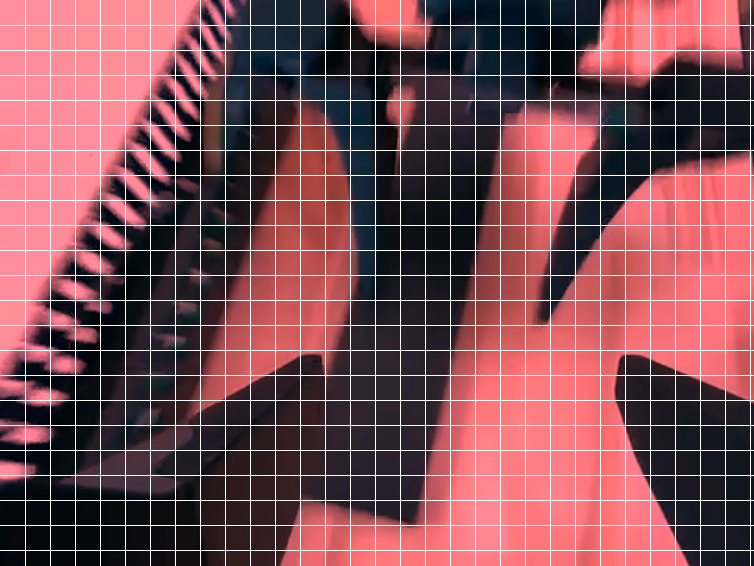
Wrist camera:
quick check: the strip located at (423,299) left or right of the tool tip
left
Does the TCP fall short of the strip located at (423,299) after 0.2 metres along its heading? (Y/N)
N
